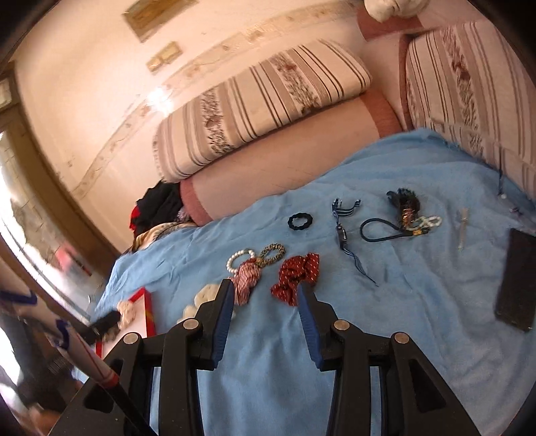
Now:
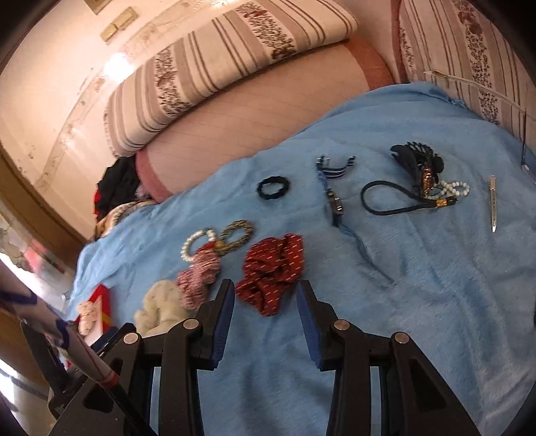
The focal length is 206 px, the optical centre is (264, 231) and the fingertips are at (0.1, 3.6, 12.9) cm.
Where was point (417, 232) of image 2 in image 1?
[396, 252]
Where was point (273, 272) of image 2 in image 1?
[298, 277]
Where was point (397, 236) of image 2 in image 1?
[382, 255]
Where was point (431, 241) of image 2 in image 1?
[406, 258]
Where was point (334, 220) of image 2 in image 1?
[341, 245]
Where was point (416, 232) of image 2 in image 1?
[395, 252]
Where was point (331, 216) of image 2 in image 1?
[339, 243]
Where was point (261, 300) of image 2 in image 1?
[290, 295]
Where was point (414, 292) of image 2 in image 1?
[390, 291]
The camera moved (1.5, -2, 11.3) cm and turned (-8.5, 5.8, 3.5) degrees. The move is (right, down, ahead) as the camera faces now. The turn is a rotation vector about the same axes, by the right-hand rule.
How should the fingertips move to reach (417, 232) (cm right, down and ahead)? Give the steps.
Match in image 1: (396, 252)
Lens distortion: too large to triangulate
Estimated depth ≈ 16.5 cm
Right of the camera ≈ 15.4 cm
Down from the camera ≈ 0.1 cm
From the fingertips = (right, down, depth) - fingertips = (15.4, 0.1, 16.5) - (0.1, 3.6, 12.9) = (15.3, -3.5, 3.6) cm
Is that point where the fingertips would close? no
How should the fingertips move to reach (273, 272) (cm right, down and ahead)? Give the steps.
Match in image 1: (298, 277)
Lens distortion: small
Corrected for the turn = (298, 277) rotated by (8.5, -5.8, -3.5) degrees = (278, 244)
Disparity in y = 244 - 272 = -28 px
Pixels from centre = 244 - 231 = 13 px
Depth = (focal length * move down - pixels from centre * move ahead) / disparity = (206 * (-2) - 13 * 11.3) / (-28) = (-412 - 146.9) / (-28) = -558.9 / (-28) = 20.0 cm
Right of the camera = (x - centre x) * depth / focal length = (273 - 264) * 20.0 / 206 = 0.9 cm
Down from the camera = (y - centre y) * depth / focal length = (272 - 231) * 20.0 / 206 = 4.0 cm
From the fingertips = (right, down, depth) - fingertips = (0.9, 4.0, 20.0) - (0.1, 3.6, 12.9) = (0.8, 0.4, 7.1) cm
Is that point where the fingertips would close? no
